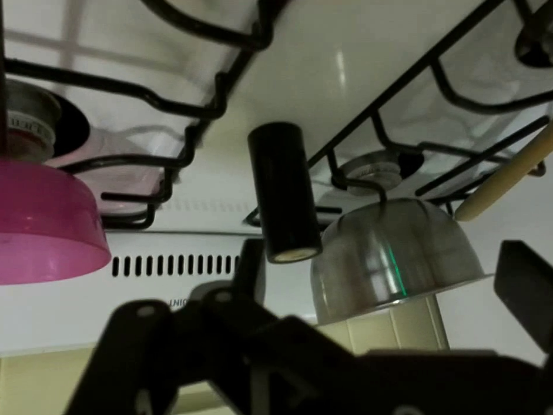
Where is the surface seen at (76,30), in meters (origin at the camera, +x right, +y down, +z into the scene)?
(-0.089, -0.079, 0.198)

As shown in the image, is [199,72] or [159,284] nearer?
[199,72]

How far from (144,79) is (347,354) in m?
0.199

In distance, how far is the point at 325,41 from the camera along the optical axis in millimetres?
223

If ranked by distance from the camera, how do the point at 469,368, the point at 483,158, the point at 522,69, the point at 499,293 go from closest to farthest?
the point at 469,368, the point at 499,293, the point at 522,69, the point at 483,158

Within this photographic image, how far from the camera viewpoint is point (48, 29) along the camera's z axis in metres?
0.195

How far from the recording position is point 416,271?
33.9cm

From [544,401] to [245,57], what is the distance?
0.666 ft

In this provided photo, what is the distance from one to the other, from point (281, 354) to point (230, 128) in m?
0.224

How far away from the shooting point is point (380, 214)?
1.239 ft

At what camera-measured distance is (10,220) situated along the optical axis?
9.12 inches

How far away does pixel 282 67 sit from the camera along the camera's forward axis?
0.239 m

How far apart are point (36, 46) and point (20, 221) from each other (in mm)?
91

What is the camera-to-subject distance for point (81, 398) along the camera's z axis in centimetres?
8.3

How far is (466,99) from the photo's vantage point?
0.284 metres

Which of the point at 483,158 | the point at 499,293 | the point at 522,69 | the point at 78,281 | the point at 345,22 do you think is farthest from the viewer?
the point at 78,281

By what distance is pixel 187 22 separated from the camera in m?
0.186

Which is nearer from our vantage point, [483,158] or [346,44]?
[346,44]

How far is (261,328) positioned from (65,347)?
39.6cm

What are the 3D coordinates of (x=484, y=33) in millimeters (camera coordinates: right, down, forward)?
(114, -96, 232)

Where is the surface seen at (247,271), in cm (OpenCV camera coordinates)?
(-0.9, 1.9, 13.2)

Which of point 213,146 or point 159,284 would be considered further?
point 159,284

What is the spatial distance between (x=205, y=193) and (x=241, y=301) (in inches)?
10.99
